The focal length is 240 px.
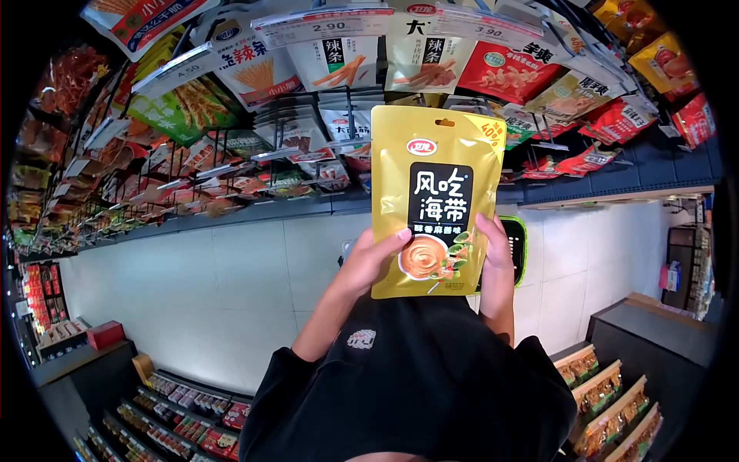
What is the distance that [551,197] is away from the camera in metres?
1.01

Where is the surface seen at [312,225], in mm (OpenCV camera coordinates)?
(-295, -61, 1288)

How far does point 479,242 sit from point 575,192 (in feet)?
3.34

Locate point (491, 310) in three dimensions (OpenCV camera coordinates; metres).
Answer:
(0.212, 0.126, 0.352)

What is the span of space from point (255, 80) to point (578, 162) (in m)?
1.07

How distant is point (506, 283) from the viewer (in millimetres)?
329

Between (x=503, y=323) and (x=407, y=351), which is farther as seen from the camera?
(x=503, y=323)

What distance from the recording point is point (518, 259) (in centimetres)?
103.6

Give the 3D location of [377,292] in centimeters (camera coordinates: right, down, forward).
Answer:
(1.7, 8.2, 34.1)

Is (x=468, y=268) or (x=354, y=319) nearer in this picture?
(x=468, y=268)

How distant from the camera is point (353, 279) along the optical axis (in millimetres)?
298

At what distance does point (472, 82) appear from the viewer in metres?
0.36

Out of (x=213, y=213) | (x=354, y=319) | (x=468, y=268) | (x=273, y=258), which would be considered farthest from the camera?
(x=273, y=258)

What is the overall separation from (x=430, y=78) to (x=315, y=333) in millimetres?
468

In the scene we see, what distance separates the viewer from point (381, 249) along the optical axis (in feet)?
0.95

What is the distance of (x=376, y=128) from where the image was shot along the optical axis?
0.833 feet

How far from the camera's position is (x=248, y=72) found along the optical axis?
0.925 feet

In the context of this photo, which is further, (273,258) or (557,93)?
(273,258)

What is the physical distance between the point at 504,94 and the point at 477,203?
1.005 feet

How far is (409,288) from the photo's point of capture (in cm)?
34.3

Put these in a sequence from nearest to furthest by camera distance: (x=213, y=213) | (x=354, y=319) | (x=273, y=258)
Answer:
1. (x=354, y=319)
2. (x=213, y=213)
3. (x=273, y=258)

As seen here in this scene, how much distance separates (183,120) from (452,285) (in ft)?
1.82

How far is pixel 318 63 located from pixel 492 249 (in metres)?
0.37
